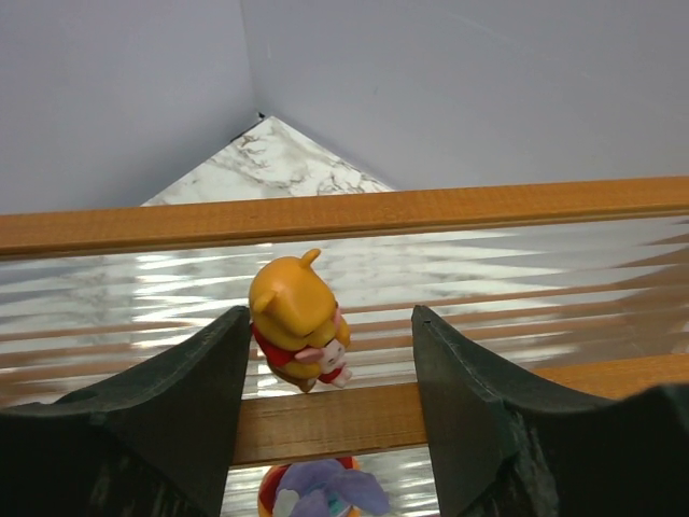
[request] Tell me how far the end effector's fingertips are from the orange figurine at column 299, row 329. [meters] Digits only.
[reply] 0.038
